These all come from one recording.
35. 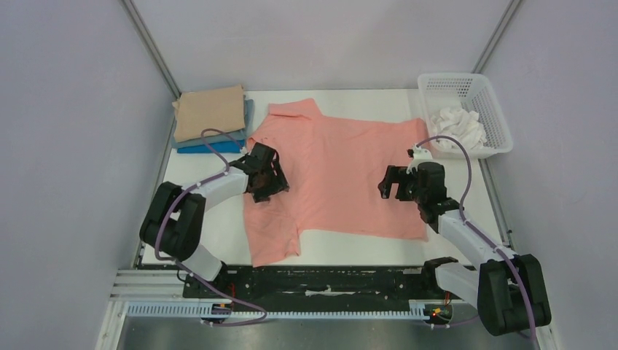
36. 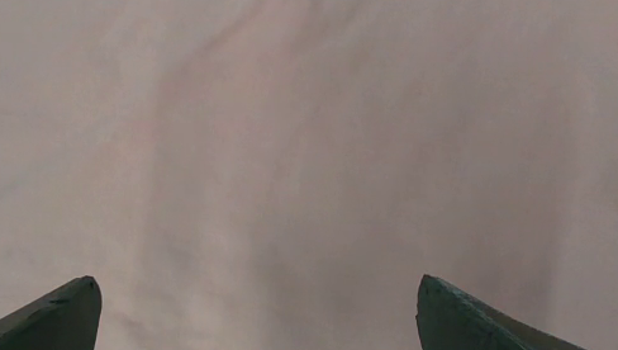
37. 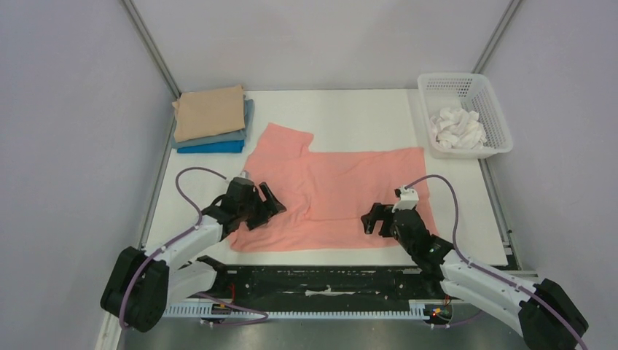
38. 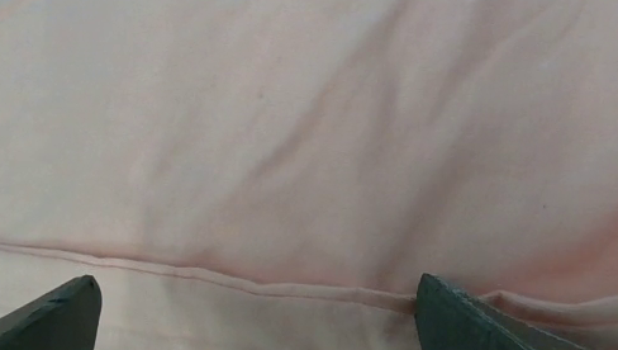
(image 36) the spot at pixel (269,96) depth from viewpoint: 21.4 centimetres
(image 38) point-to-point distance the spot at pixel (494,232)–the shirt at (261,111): 7.8 centimetres
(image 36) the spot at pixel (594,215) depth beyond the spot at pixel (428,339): 4.8 centimetres
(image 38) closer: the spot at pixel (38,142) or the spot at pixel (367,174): The spot at pixel (367,174)
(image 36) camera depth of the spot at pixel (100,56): 23.0 centimetres
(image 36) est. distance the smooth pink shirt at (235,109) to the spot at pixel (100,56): 6.5 centimetres
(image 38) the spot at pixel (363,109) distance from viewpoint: 16.6 centimetres
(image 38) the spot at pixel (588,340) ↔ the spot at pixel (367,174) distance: 7.1 centimetres
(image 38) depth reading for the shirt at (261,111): 17.5 centimetres
